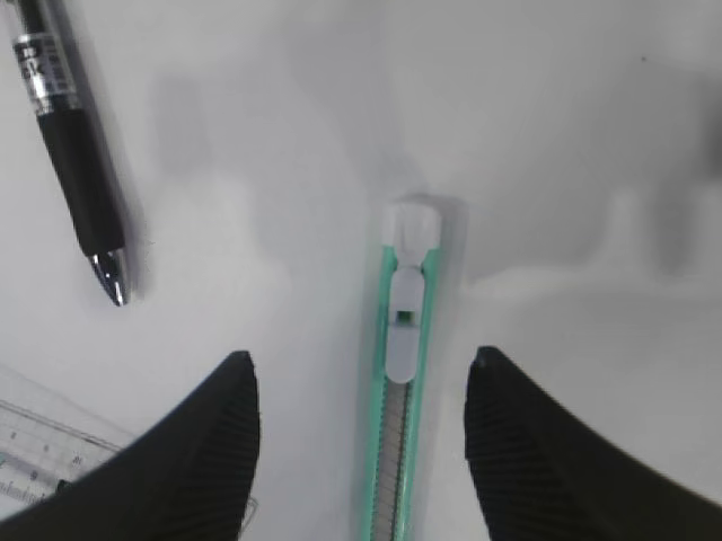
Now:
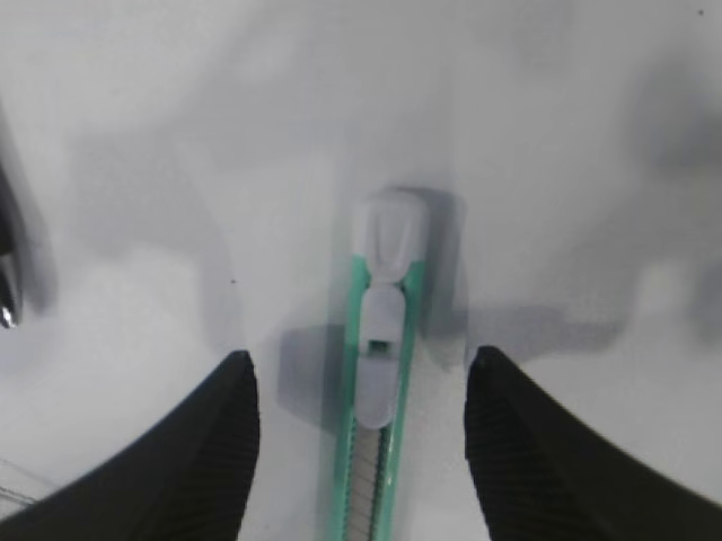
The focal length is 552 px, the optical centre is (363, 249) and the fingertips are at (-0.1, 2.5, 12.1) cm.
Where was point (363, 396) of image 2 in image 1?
[392, 357]
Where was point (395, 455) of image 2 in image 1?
[417, 410]
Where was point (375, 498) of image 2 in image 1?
[401, 446]
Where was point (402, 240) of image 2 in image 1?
[421, 233]
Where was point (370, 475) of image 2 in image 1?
[397, 425]
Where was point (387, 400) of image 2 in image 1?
[411, 361]
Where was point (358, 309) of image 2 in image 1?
[387, 287]
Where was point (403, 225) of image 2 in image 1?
[422, 221]
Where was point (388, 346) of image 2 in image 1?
[412, 316]
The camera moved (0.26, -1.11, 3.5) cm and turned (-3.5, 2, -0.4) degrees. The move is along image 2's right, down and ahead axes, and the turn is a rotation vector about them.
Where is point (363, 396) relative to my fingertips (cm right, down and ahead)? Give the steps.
Match in image 1: (392, 357)
Lens distortion: small
With the camera's turn undone = (392, 357) rotated by (3.5, -2, 0.4) degrees = (372, 322)
Parallax in y = 322 - 396 = -74 px
Pixels from centre = 322 - 249 = 73 px
Depth = (focal length * move down - pixels from centre * move ahead) / parallax = (552 * (-1.11) - 73 * 3.5) / (-74) = (-612.72 - 255.5) / (-74) = -868.22 / (-74) = 11.7 cm
Right of the camera = (x - centre x) * depth / focal length = (363 - 363) * 11.7 / 552 = 0.0 cm
Down from the camera = (y - centre y) * depth / focal length = (396 - 249) * 11.7 / 552 = 3.1 cm
Offset = (right, down, depth) - fingertips = (0.0, 3.1, 11.7) - (-0.1, 2.5, 12.1) = (0.1, 0.6, -0.4) cm
Would closing now pinch that exact spot? yes
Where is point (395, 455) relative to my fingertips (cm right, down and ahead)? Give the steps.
Match in image 1: (417, 410)
Lens distortion: small
With the camera's turn undone = (417, 410) rotated by (3.5, -2, 0.4) degrees = (396, 374)
Parallax in y = 374 - 455 = -81 px
Pixels from centre = 374 - 249 = 125 px
Depth = (focal length * move down - pixels from centre * move ahead) / parallax = (552 * (-1.11) - 125 * 3.5) / (-81) = (-612.72 - 437.5) / (-81) = -1050.22 / (-81) = 13.0 cm
Right of the camera = (x - centre x) * depth / focal length = (395 - 363) * 13.0 / 552 = 0.8 cm
Down from the camera = (y - centre y) * depth / focal length = (455 - 249) * 13.0 / 552 = 4.9 cm
Offset = (right, down, depth) - fingertips = (0.8, 4.9, 13.0) - (-0.1, 2.5, 12.1) = (0.9, 2.4, 0.9) cm
Would closing now pinch that exact spot? no
